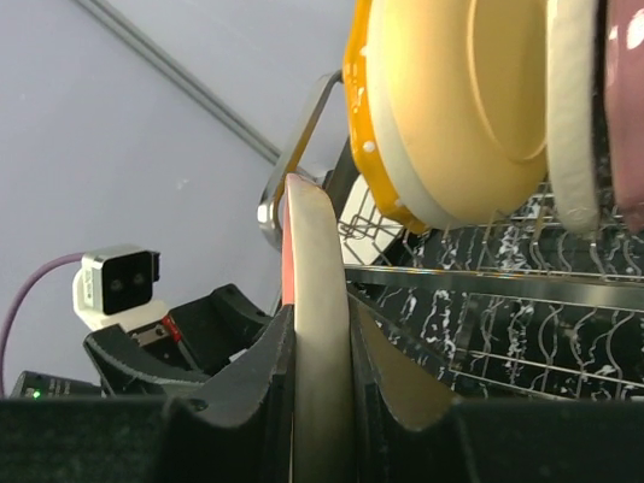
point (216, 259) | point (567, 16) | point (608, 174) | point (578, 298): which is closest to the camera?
point (567, 16)

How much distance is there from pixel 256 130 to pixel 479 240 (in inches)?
22.78

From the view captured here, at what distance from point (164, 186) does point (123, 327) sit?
0.700 m

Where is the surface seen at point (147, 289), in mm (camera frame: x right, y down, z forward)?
(-119, 33, 323)

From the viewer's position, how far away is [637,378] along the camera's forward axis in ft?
1.701

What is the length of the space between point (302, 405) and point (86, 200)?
859 millimetres

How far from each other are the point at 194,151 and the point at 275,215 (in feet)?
2.152

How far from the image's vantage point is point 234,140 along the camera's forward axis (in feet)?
3.506

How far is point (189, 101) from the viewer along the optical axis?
3.268 ft

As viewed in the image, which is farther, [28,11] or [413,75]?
[28,11]

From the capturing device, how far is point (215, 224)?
102.9cm

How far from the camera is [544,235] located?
687 mm

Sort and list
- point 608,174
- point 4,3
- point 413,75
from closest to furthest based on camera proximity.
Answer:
point 608,174, point 413,75, point 4,3

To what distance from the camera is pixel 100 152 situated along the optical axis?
0.869m

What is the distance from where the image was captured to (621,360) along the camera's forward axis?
0.538m

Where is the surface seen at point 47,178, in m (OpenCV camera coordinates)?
(-0.466, -0.106, 0.807)

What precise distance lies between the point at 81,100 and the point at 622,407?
3.172 ft

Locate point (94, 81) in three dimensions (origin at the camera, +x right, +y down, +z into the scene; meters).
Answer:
(-0.412, -0.291, 0.865)

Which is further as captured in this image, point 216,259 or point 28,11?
point 216,259

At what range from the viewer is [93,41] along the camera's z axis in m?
0.864

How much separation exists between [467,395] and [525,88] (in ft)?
1.556

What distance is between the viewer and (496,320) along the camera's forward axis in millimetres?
670

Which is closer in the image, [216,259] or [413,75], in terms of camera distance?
[413,75]
